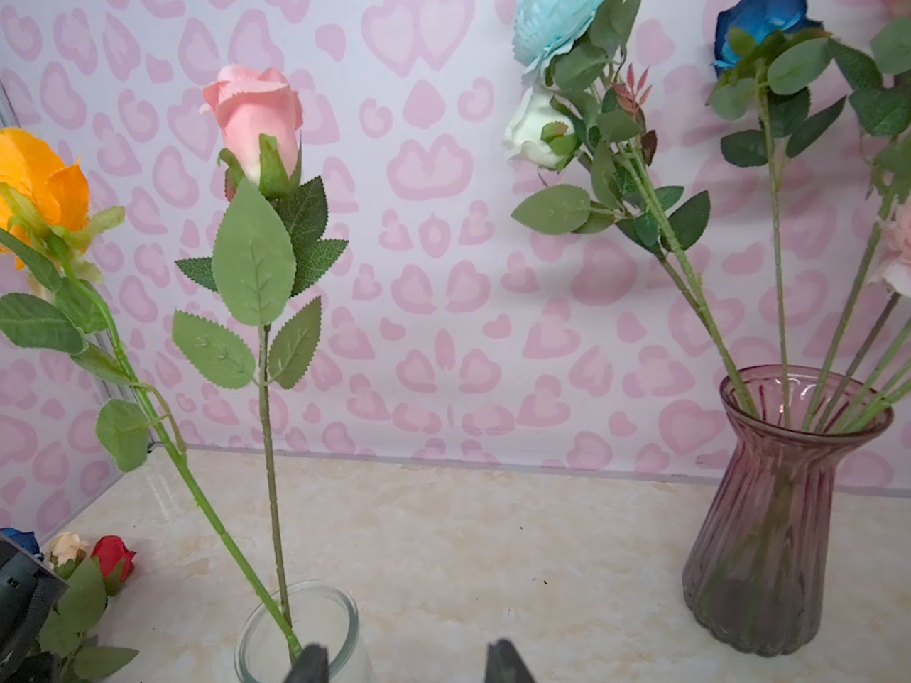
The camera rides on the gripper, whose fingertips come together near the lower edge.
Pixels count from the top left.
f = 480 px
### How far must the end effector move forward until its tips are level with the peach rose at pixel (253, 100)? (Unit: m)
approx. 0.211 m

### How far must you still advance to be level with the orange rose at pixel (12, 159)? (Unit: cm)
approx. 21.5 cm

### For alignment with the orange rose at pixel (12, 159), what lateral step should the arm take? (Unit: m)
left: 0.201 m

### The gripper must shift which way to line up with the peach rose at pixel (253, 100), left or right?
left

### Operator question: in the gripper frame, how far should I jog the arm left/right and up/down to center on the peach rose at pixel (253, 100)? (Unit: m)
left: 0.071 m, up: 0.104 m

